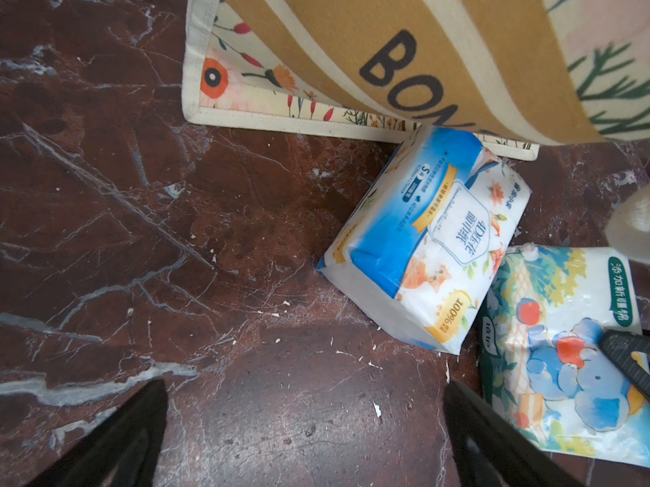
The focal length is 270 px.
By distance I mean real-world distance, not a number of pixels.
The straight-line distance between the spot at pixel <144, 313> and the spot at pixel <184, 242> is 49 mm.
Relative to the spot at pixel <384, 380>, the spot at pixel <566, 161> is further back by 123 mm.
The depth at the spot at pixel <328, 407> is 206 mm.
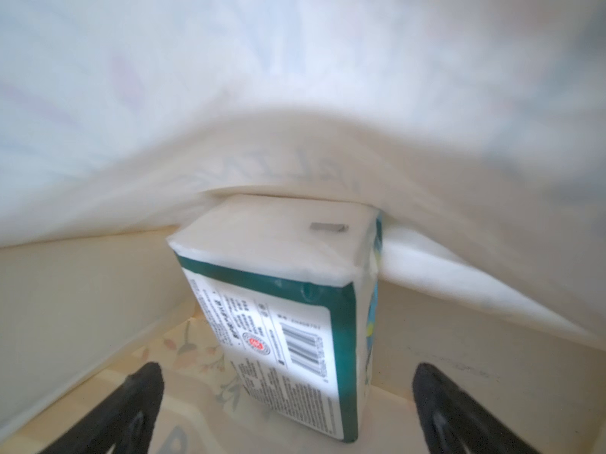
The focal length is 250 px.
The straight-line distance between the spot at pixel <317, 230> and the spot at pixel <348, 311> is 31 mm.
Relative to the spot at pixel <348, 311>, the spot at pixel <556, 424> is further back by 74 mm.
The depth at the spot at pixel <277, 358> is 132 mm.
